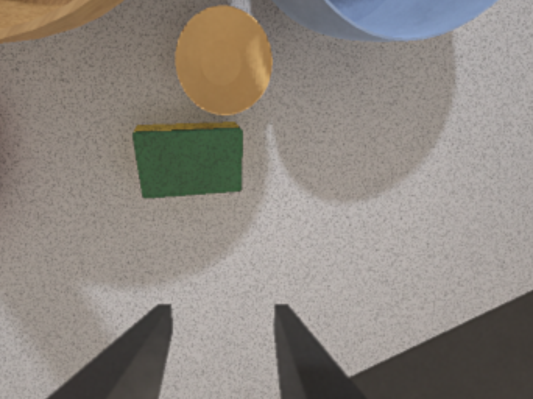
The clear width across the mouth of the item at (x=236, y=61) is 3.3 inches.
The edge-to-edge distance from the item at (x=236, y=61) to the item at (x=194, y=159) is 0.5 inches.
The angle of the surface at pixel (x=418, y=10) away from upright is 6 deg.
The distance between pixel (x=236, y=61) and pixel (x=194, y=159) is 4.1 inches.
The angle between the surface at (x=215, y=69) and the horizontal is 0 deg.
